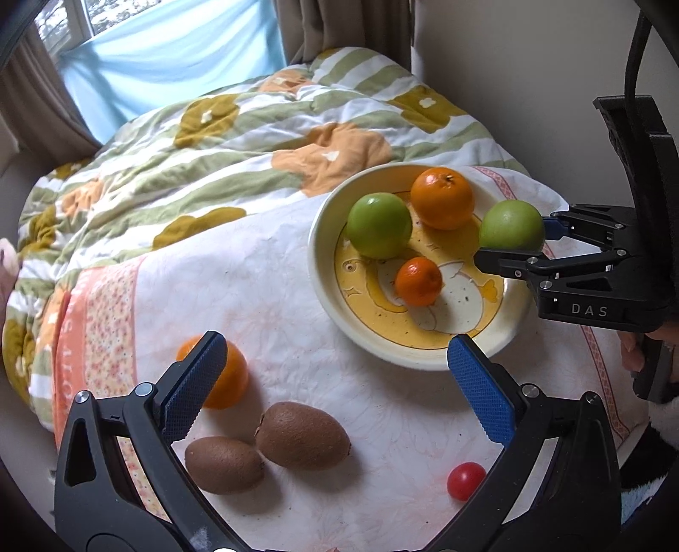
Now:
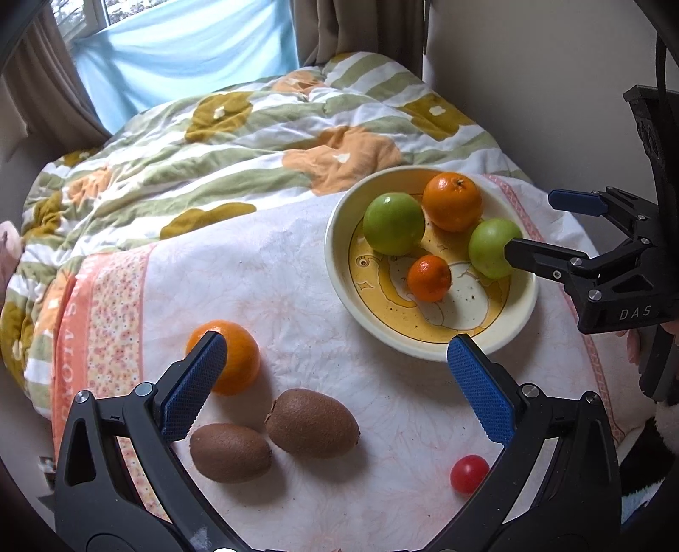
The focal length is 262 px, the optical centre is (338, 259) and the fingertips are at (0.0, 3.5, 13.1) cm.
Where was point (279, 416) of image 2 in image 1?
[266, 431]
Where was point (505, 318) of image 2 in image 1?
[502, 319]
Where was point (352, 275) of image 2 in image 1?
[338, 281]
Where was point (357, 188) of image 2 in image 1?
[341, 189]
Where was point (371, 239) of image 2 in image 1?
[355, 242]
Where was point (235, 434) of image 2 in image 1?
[227, 448]
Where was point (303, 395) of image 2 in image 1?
[290, 409]
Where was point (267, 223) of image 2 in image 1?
[252, 230]
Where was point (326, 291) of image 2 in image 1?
[313, 299]
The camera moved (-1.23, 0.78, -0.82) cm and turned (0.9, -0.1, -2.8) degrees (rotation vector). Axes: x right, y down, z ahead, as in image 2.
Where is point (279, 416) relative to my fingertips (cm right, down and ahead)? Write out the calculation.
Match in image 1: (266, 431)
Lens distortion: too large to triangulate
Estimated depth ~ 13.9 cm
Right of the camera ~ -3.7 cm
Down from the camera ~ 9.8 cm
Offset = (right, down, depth) - fingertips = (-3.7, 9.8, 13.9) - (0.0, 3.5, 13.1) = (-3.7, 6.3, 0.8) cm
Between the fingers? no
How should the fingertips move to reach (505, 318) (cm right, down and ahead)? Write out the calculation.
Match in image 1: (502, 319)
Lens distortion: too large to triangulate
Estimated depth ~ 18.4 cm
Right of the camera ~ 14.1 cm
Down from the camera ~ 5.0 cm
Offset = (right, down, depth) - fingertips = (14.1, 5.0, 18.4) - (0.0, 3.5, 13.1) = (14.1, 1.5, 5.3) cm
Between the fingers? no
